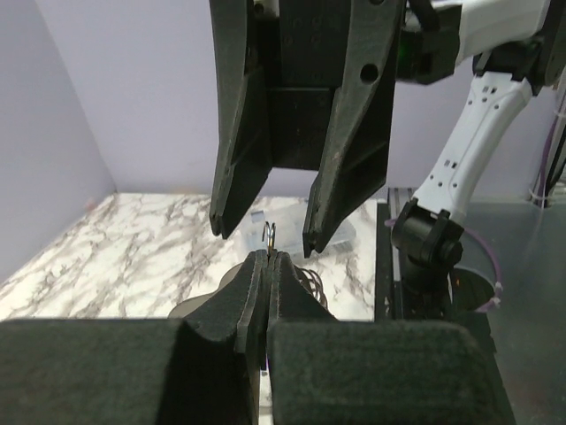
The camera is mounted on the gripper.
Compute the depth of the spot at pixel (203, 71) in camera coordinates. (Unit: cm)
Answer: 74.7
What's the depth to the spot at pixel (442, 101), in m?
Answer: 0.680
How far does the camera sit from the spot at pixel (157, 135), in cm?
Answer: 86.1
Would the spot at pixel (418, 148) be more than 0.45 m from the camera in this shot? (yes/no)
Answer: yes
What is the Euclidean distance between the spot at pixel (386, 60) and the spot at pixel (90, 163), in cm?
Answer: 92.6
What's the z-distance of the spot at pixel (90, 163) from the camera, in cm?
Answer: 89.1
